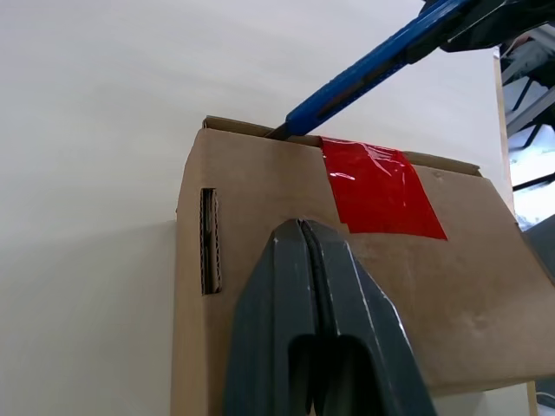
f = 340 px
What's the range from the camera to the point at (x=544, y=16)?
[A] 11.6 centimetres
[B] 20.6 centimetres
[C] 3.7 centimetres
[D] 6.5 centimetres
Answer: [A] 11.6 centimetres
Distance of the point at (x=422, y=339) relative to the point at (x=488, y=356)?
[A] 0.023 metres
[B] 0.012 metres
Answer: [A] 0.023 metres
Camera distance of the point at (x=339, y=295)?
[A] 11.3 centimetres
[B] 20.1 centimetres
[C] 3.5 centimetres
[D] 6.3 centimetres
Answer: [D] 6.3 centimetres
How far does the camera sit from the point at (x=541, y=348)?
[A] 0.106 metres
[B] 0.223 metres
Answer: [A] 0.106 metres
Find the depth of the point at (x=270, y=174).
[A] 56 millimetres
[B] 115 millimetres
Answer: [B] 115 millimetres
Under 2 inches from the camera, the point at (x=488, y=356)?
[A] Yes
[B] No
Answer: [B] No
